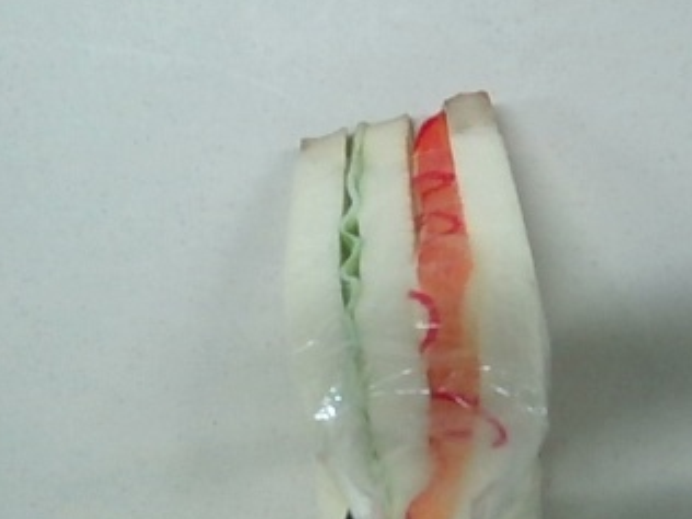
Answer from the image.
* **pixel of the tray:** Not in the image.
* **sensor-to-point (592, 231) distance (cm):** 20
